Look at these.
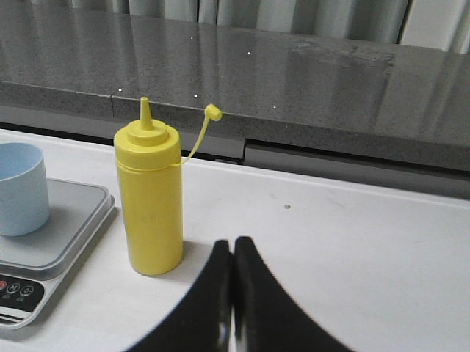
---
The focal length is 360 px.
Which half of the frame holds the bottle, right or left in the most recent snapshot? left
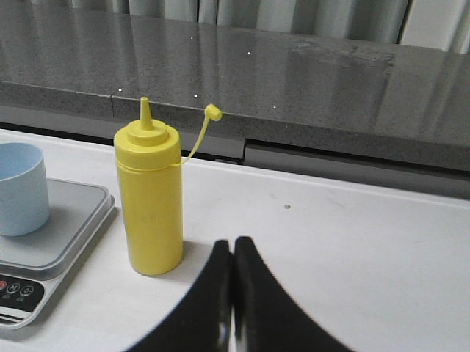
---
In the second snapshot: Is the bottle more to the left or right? left
